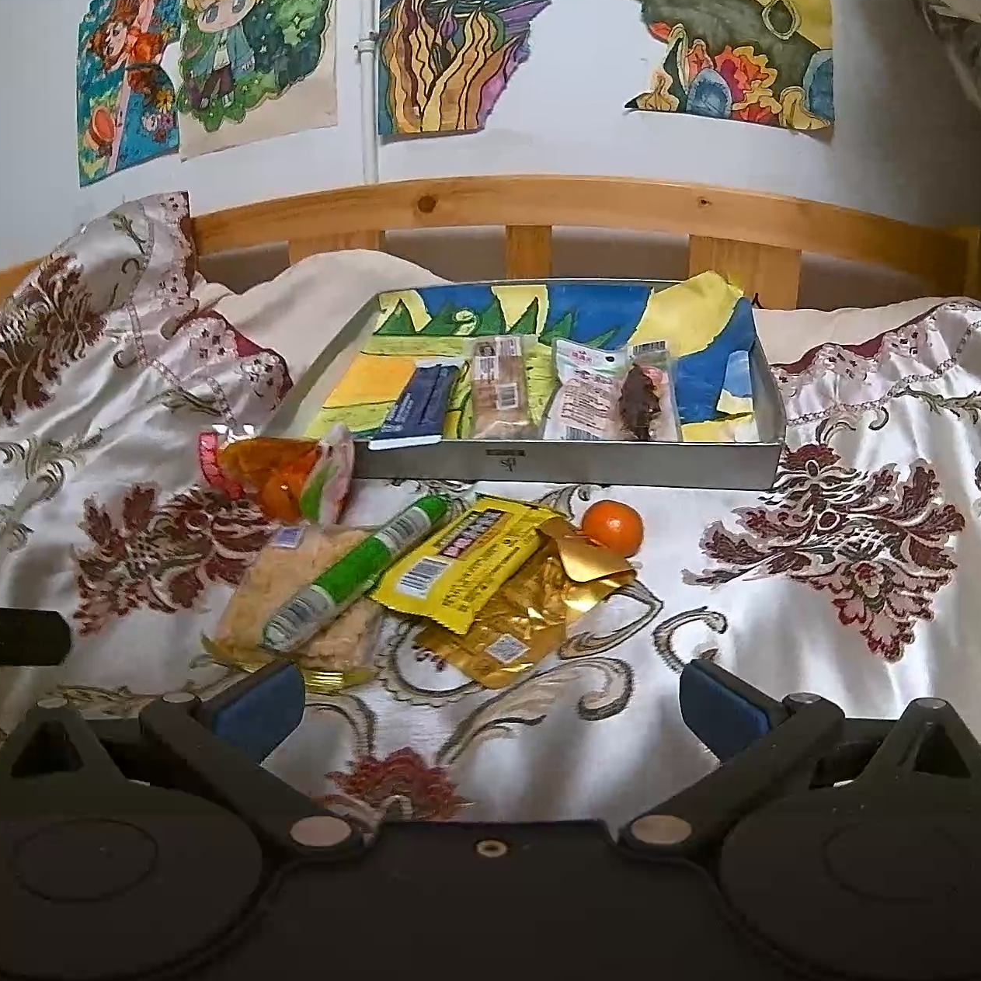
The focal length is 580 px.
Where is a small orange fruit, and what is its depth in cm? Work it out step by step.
Pixel: (608, 523)
Endpoints: (586, 511), (643, 539)
Apparent size = sqrt((643 - 586)^2 + (539 - 511)^2) = 64 px
Real size: about 3.3 cm
Depth = focal length * real size / apparent size = 580 * 3.3 / 64 = 29.9 cm
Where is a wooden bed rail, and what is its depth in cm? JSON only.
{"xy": [746, 235], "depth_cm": 47.6}
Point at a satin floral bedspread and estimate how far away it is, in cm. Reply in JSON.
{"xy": [923, 547], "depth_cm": 22.6}
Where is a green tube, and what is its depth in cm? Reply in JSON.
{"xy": [323, 600], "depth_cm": 23.8}
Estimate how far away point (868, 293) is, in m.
0.474
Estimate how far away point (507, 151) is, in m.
0.543
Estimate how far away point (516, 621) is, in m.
0.250
